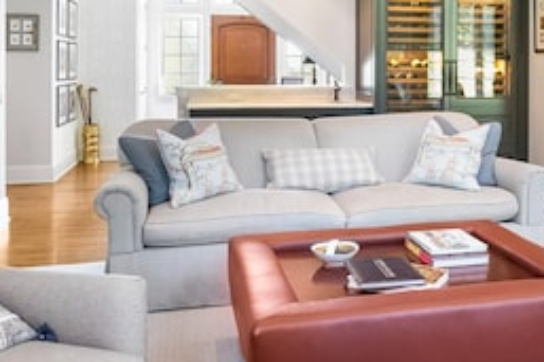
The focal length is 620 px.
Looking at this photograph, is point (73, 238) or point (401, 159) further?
point (73, 238)

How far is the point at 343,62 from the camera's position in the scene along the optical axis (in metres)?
5.91

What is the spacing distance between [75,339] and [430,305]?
3.25 feet

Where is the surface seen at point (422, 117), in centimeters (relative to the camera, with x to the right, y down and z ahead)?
(96, -40, 387)

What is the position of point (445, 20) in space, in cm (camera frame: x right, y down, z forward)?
(156, -143, 530)

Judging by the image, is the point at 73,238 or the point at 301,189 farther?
the point at 73,238

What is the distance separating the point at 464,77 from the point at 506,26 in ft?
2.03

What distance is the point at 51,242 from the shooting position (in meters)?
4.47

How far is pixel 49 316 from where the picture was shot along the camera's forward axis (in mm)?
1880

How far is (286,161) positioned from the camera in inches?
140

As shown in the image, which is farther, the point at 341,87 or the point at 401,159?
the point at 341,87

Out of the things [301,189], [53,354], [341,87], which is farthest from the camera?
[341,87]

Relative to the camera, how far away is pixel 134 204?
10.2 feet

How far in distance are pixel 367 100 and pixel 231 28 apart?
467 cm

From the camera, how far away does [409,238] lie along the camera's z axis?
98.8 inches

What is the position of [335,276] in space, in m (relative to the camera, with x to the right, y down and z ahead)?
(0.24, 0.32, 2.28)

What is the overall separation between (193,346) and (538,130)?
375 centimetres

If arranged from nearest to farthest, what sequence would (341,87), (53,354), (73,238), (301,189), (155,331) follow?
(53,354), (155,331), (301,189), (73,238), (341,87)

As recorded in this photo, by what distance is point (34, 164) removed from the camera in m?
6.63

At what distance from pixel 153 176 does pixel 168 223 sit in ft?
1.25

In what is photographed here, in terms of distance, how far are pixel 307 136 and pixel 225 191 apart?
65 centimetres

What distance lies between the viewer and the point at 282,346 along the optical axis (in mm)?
1794

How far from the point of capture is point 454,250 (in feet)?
7.52
